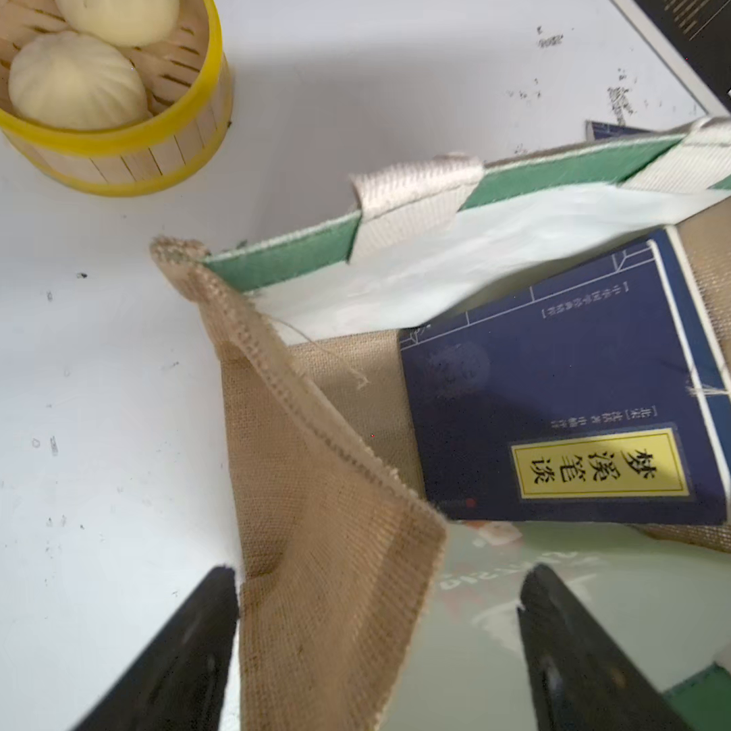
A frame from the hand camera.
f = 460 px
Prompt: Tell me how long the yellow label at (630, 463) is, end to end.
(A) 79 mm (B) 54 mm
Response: (A) 79 mm

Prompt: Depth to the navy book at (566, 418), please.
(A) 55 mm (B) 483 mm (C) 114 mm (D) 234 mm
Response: (D) 234 mm

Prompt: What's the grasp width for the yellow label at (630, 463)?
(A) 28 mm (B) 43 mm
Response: (A) 28 mm

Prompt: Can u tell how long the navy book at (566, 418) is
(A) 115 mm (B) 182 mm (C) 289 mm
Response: (B) 182 mm

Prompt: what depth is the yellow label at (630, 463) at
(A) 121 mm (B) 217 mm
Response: (B) 217 mm

